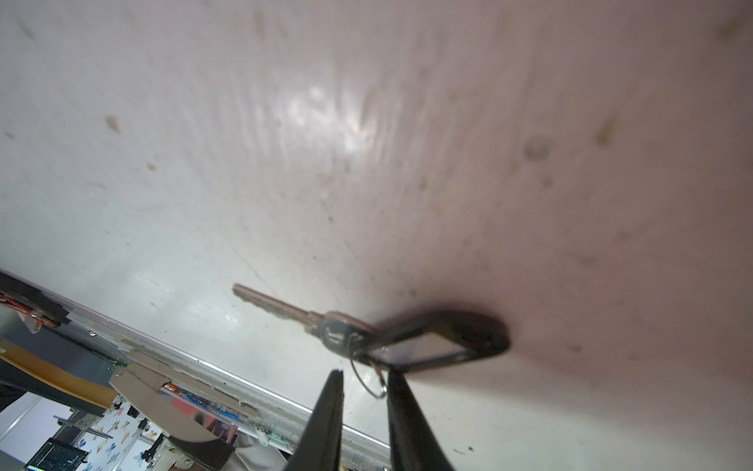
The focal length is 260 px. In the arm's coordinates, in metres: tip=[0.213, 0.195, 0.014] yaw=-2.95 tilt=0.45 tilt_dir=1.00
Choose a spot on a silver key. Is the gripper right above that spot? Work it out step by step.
Silver key: at (277, 305)
Where the gripper would land: (370, 369)
Error right in the picture: about -0.034 m
Error up in the picture: about 0.024 m
Picture right, in the arm's axes = (cos(yaw), sin(yaw)) = (cos(-2.95), sin(-2.95)) = (-0.982, -0.190)
Picture up, in the arm's axes = (-sin(yaw), cos(yaw)) = (0.190, -0.982)
Move = error right * picture right + error up * picture up = -0.034 * (-0.982, -0.190) + 0.024 * (0.190, -0.982) = (0.038, -0.017) m
New position = tip + move = (0.213, 0.195) + (0.038, -0.017) = (0.251, 0.178) m
Distance to move = sqrt(0.038^2 + (-0.017)^2) = 0.042 m
Lined up (within 0.02 m)? 0.042 >= 0.02, so no
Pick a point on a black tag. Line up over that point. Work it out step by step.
Black tag: at (481, 330)
Where the gripper would land: (370, 369)
Error right in the picture: about 0.026 m
Error up in the picture: about 0.047 m
Picture right, in the arm's axes = (cos(yaw), sin(yaw)) = (cos(-2.95), sin(-2.95)) = (-0.982, -0.190)
Picture up, in the arm's axes = (-sin(yaw), cos(yaw)) = (0.190, -0.982)
Move = error right * picture right + error up * picture up = 0.026 * (-0.982, -0.190) + 0.047 * (0.190, -0.982) = (-0.017, -0.051) m
New position = tip + move = (0.213, 0.195) + (-0.017, -0.051) = (0.196, 0.144) m
Distance to move = sqrt((-0.017)^2 + (-0.051)^2) = 0.054 m
Lined up before the move (within 0.02 m)? 0.054 >= 0.02, so no
